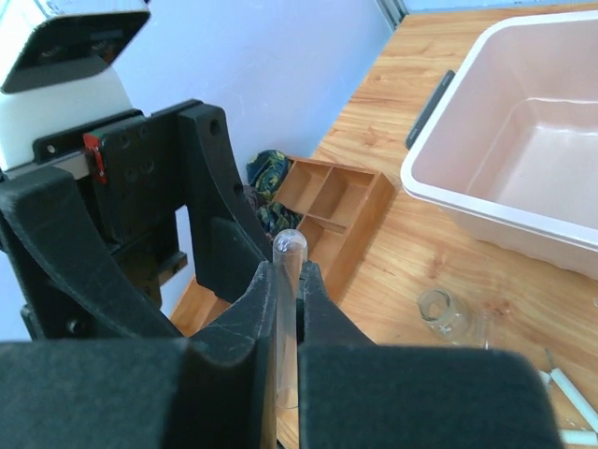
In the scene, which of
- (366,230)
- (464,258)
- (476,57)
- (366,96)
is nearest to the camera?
(476,57)

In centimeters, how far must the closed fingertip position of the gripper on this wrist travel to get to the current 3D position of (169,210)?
7.7

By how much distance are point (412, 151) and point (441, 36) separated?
0.388 metres

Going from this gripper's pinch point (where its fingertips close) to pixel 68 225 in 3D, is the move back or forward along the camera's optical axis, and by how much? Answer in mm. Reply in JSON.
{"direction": "back", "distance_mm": 19}

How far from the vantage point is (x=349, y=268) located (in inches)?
21.44

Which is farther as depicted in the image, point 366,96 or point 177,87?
point 366,96

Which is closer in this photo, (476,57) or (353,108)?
(476,57)

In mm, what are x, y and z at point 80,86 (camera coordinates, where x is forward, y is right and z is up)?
(151, -82, 52)

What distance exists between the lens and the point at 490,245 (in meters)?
0.452

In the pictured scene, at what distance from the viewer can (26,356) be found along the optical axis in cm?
3.4

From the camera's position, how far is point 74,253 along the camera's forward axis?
132 mm

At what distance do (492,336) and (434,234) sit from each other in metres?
0.143

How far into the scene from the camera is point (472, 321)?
1.380 feet

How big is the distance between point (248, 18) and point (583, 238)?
21.82 inches

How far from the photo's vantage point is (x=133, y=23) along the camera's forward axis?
139 mm

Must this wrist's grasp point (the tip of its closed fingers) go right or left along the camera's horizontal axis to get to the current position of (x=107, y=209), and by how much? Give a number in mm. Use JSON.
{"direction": "left", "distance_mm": 74}

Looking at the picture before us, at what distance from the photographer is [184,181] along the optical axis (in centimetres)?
19.4

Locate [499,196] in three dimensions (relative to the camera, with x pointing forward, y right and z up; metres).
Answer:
(0.472, 0.240, 0.033)

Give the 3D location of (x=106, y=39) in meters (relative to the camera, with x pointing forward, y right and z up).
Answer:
(0.141, -0.067, 0.065)

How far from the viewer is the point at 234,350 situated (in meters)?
0.074

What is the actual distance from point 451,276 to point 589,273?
13.6 cm

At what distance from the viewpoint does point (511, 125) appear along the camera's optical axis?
1.551 ft

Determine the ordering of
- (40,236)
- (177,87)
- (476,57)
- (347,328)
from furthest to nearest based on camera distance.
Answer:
(177,87)
(476,57)
(40,236)
(347,328)

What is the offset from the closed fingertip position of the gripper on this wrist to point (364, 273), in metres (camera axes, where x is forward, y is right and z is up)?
(0.390, 0.091, -0.047)

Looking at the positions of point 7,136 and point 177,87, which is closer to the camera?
point 7,136

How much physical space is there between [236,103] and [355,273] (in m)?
0.339

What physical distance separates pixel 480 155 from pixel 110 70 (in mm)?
406
